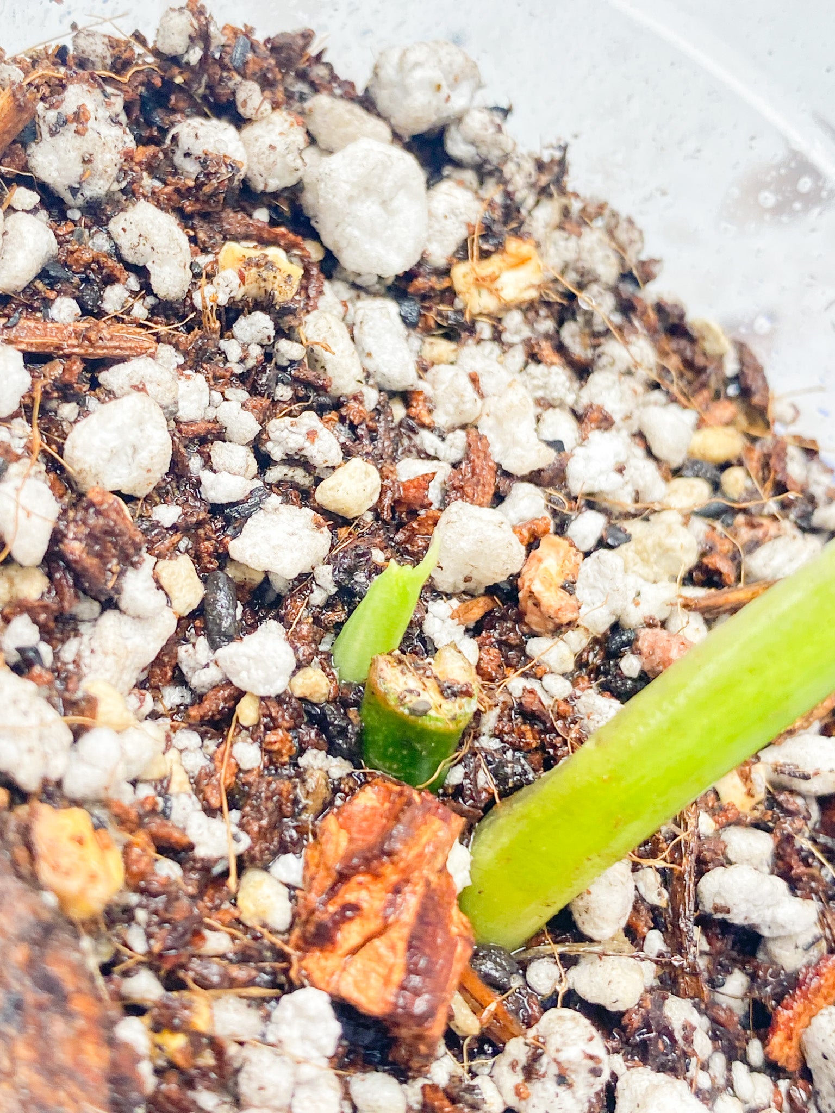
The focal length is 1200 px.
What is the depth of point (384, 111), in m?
0.099
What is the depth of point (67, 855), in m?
0.067
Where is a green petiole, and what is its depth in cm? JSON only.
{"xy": [416, 713], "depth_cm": 7.7}
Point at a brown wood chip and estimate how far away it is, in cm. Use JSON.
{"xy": [724, 599], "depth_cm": 9.5}
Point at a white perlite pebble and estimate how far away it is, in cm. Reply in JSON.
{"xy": [368, 207], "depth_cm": 9.2}
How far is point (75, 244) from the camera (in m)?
0.084
